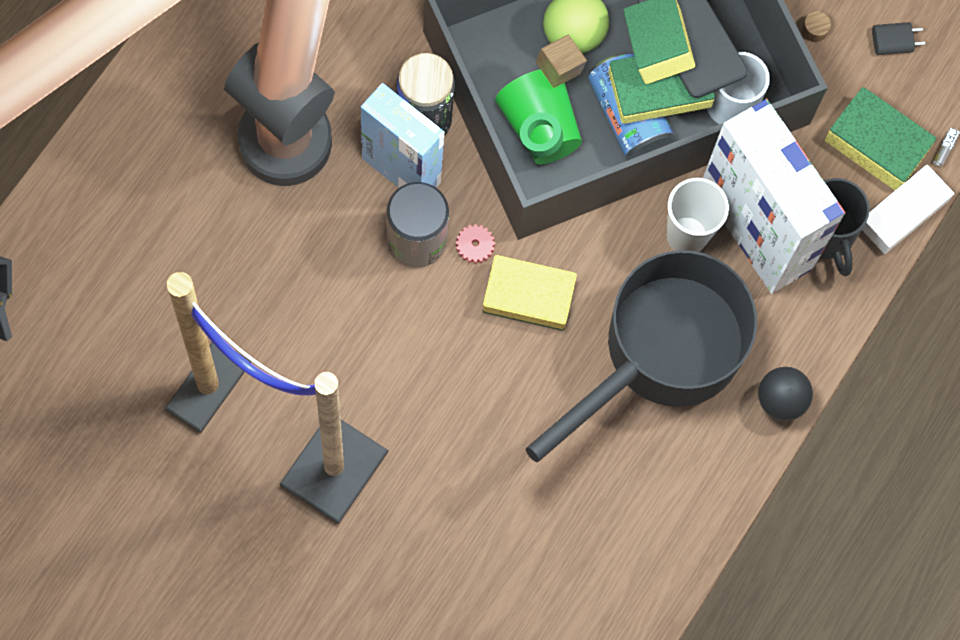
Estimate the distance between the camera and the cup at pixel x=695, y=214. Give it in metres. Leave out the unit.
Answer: 2.83
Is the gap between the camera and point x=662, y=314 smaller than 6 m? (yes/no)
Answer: yes
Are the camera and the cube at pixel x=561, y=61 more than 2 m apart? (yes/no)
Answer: yes
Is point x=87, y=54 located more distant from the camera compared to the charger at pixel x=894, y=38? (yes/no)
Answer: no
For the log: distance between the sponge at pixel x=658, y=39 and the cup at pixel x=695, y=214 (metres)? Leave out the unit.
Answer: 0.22
